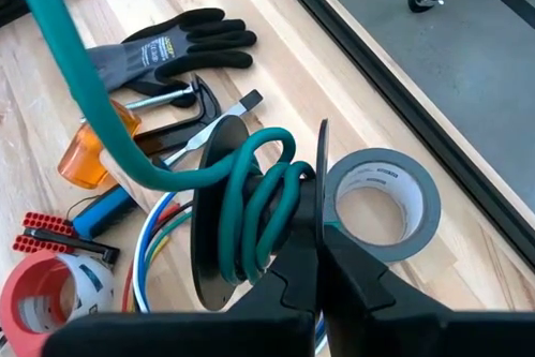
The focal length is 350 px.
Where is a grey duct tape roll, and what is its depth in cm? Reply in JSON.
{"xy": [382, 169], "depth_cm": 33.8}
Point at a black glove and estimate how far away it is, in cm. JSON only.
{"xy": [191, 43], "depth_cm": 45.9}
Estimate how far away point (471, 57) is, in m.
1.371
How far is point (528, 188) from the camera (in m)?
1.177
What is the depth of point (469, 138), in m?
1.258
